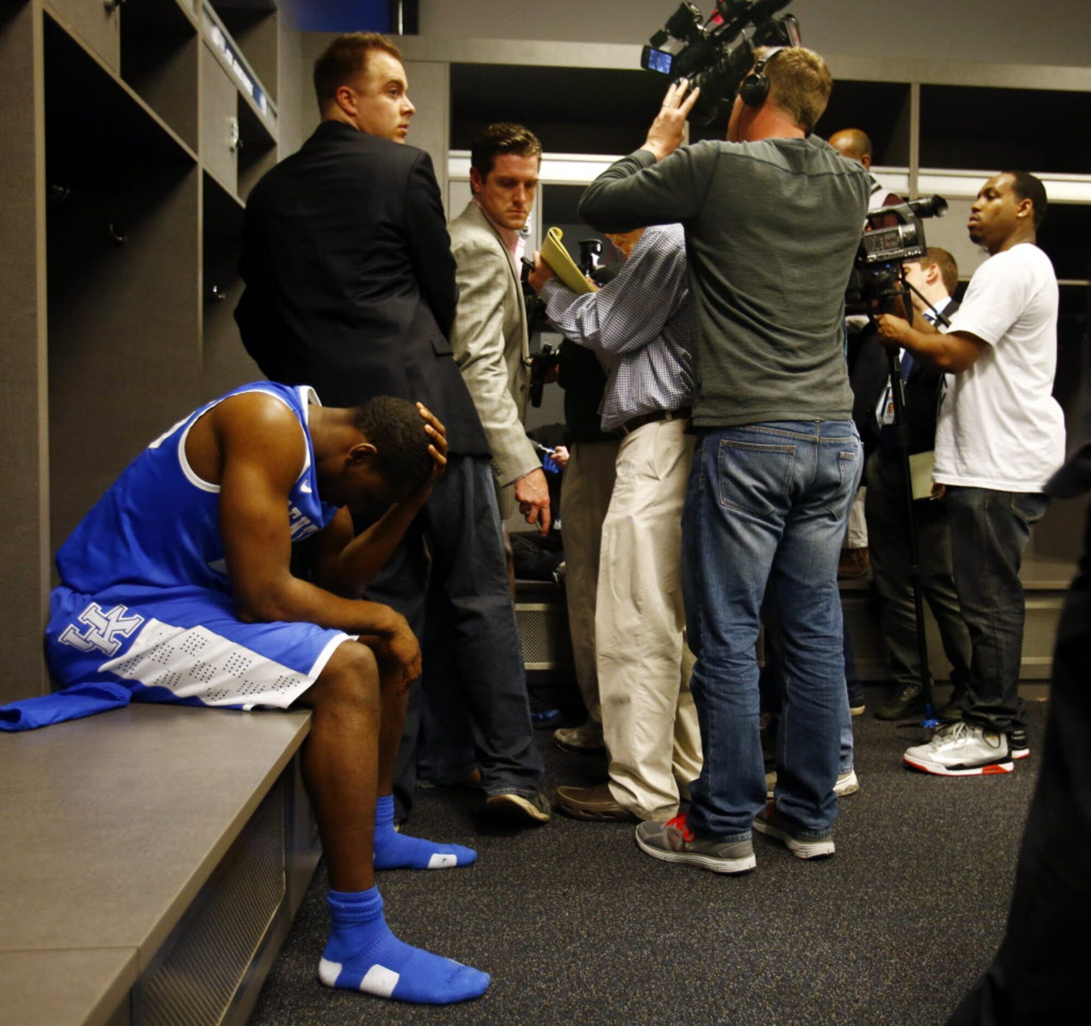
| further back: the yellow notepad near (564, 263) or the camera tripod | The camera tripod |
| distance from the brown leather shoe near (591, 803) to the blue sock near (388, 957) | 0.89 m |
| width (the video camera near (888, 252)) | 0.17 m |
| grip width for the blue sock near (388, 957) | 0.11 m |
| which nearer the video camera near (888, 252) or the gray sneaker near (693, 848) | The gray sneaker |
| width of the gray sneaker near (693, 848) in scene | 0.11 m |
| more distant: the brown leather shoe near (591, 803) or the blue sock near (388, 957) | The brown leather shoe |
